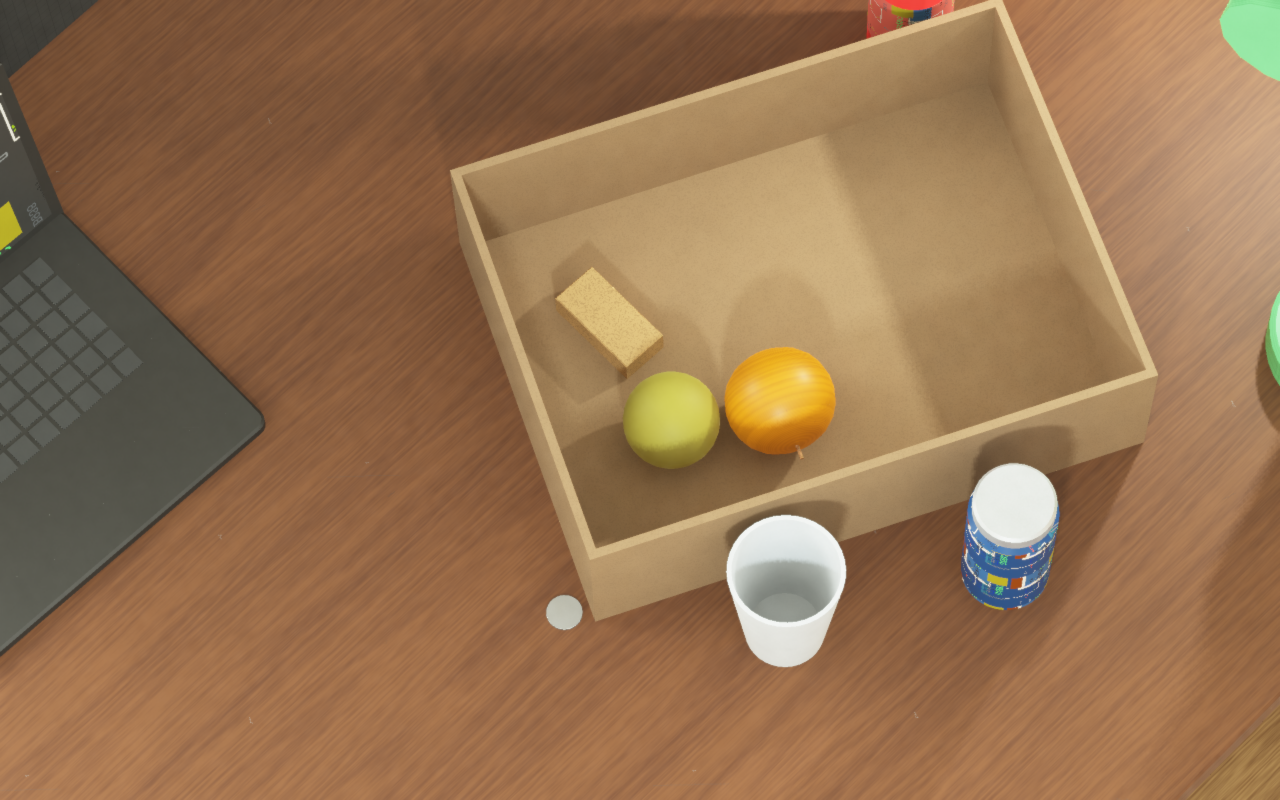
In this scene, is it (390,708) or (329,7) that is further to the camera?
(329,7)

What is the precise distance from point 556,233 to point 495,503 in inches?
8.13

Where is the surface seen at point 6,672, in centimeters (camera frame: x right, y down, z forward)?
(-43.1, 18.5, 318.6)

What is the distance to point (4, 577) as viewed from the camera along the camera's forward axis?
3.20 meters

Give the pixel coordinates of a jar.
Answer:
[1009,536]

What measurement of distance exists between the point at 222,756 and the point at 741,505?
0.39 metres

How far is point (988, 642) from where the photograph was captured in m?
3.18

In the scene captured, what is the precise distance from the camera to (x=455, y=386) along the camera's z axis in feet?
10.70

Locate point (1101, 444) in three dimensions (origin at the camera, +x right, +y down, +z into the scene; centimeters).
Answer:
(31.6, 3.1, 320.9)

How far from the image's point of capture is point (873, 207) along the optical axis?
3.30m

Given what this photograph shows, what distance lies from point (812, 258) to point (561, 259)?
0.18 metres

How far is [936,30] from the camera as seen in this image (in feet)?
10.61

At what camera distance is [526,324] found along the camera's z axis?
128.89 inches

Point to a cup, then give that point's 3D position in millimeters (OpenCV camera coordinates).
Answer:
(785, 587), at (99, 128, 3185)

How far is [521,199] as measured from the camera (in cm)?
325.6

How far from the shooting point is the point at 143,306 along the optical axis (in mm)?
3275

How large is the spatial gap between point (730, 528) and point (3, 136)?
56.4 cm
